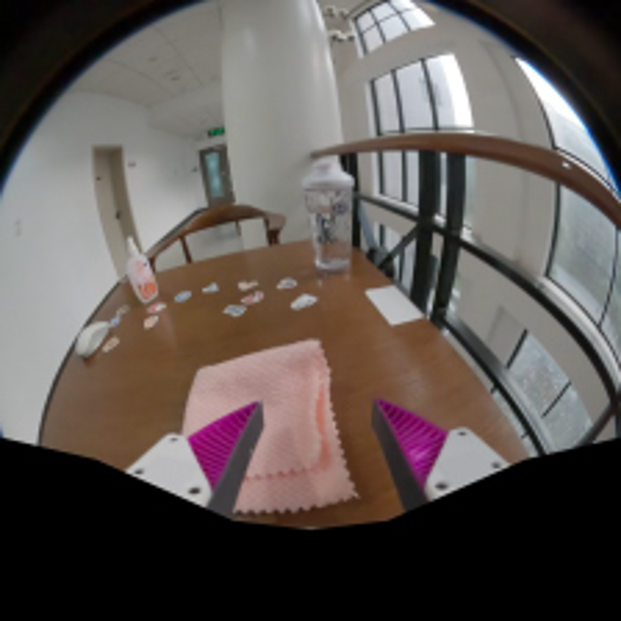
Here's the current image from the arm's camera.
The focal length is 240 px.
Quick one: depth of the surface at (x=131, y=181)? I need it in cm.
Around 277 cm.
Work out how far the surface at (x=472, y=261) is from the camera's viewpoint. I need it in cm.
Around 277 cm.
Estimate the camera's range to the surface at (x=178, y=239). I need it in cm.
Around 110 cm.
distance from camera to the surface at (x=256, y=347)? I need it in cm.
Around 32 cm.
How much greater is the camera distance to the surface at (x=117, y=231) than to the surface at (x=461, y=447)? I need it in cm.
Around 265 cm.
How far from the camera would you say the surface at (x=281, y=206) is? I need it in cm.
Around 151 cm.
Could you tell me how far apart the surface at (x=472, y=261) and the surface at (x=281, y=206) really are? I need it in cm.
Around 274 cm.
